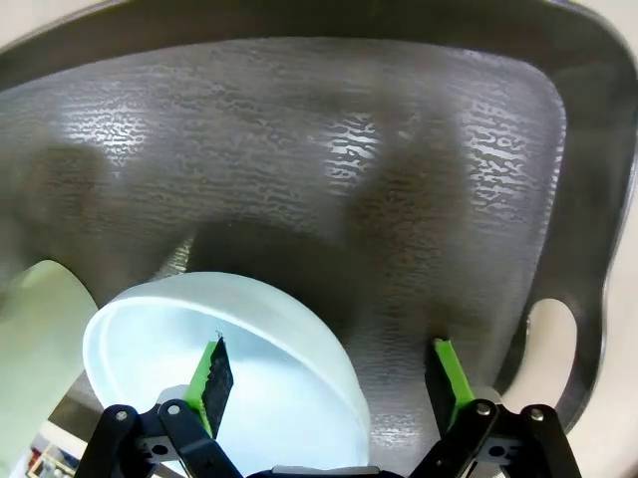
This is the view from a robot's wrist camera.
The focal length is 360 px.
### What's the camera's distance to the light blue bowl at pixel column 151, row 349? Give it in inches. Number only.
5.9

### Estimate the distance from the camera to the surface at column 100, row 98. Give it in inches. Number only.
5.0

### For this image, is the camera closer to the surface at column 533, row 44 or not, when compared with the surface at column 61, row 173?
yes

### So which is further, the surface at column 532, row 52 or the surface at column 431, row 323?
surface at column 431, row 323

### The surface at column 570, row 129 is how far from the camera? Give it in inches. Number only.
3.9

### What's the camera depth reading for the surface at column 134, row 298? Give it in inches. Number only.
3.9

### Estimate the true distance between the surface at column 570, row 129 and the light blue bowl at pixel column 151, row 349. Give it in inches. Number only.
7.6

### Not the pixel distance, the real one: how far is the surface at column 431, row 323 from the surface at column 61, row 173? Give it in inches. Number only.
7.5

